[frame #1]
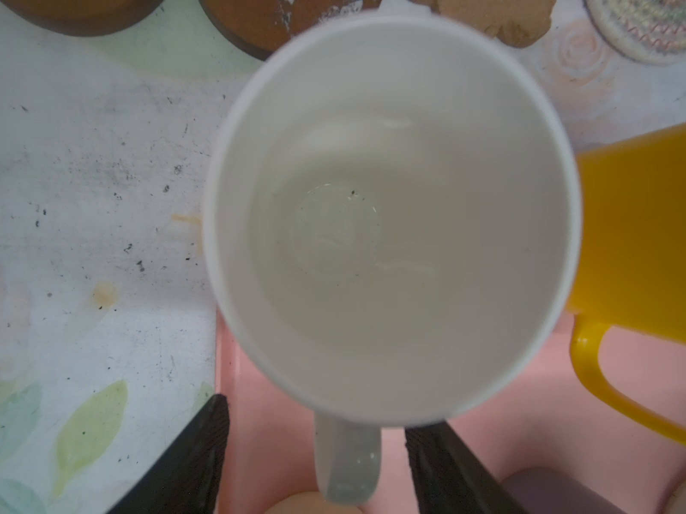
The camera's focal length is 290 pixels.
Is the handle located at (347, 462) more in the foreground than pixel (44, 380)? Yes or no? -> Yes
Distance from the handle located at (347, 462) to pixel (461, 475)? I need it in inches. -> Roughly 1.0 inches
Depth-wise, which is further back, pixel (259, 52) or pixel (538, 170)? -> Pixel (259, 52)
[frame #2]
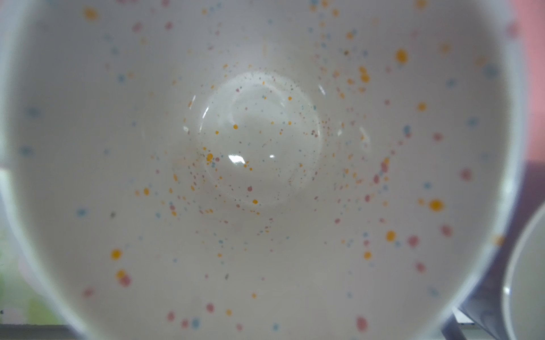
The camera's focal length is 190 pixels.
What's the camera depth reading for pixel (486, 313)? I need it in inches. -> Roughly 3.3 inches
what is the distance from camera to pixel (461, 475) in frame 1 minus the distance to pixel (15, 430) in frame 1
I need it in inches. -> Roughly -2.8 inches
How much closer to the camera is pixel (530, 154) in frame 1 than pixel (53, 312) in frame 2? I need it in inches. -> 3.3 inches
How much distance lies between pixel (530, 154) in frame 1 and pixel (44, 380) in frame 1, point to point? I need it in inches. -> Roughly 9.1 inches
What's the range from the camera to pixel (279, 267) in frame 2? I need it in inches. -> Roughly 2.7 inches
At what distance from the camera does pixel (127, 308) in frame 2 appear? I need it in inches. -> Roughly 1.7 inches
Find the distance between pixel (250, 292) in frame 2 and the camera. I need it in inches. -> Roughly 2.4 inches
